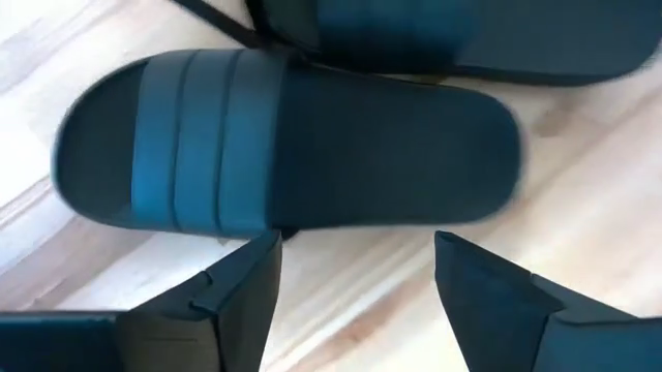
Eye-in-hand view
In the wrist camera image, does the strap @ (396, 36) need to be moved right or left to be at the black slide @ (242, 143)?
Left
Measured directly from the gripper's fingertips, is the textured footbed @ (396, 150) more than 50 mm away?
Yes
Determine whether a 70 mm forward translation of the gripper moves the fingertips beyond the point level with the strap @ (396, 36).
No
